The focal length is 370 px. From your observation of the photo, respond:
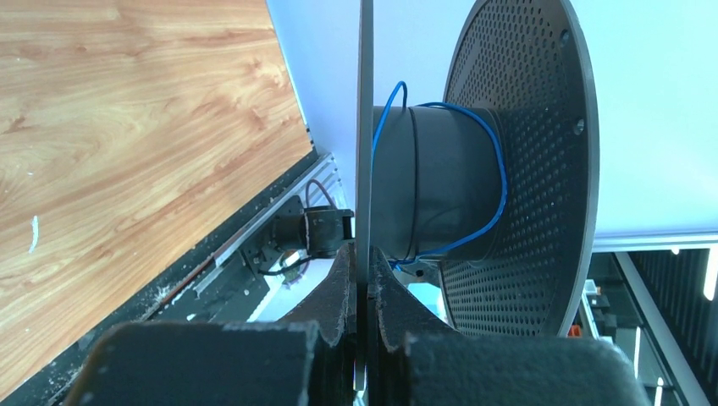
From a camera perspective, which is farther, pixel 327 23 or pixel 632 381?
pixel 327 23

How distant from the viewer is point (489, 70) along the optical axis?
0.18 m

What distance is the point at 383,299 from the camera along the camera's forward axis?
89 mm

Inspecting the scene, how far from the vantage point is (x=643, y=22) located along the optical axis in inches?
23.90

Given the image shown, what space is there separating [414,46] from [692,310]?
14.814ft

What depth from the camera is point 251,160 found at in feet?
2.08

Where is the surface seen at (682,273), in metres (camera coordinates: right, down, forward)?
(3.400, 0.725, 3.889)

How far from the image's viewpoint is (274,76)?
71.9 centimetres

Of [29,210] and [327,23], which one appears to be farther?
[327,23]

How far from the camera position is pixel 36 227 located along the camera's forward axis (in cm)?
33.7

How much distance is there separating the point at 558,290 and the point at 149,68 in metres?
0.52

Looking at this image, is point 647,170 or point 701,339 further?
point 701,339

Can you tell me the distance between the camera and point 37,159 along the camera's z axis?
34.2cm

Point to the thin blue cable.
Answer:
(504,179)

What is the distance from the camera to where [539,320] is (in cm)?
13.1

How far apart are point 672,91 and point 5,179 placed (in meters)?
0.94

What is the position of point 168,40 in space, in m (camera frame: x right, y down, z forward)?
(-0.268, -0.225, 0.491)

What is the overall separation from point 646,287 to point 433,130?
5.52 m
